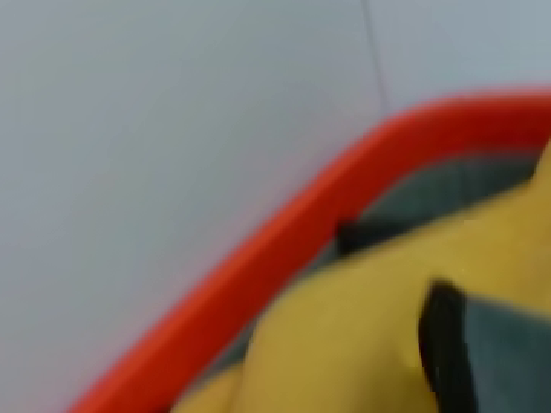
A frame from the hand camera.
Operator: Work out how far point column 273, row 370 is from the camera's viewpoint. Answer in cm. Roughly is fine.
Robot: roughly 28 cm
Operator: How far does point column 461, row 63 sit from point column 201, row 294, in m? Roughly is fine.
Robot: roughly 0.20 m
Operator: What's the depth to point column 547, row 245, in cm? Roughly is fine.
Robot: roughly 30 cm
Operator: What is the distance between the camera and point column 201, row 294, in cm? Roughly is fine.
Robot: roughly 31 cm
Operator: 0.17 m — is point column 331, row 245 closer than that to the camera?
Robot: nope
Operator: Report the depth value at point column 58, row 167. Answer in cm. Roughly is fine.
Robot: roughly 26 cm
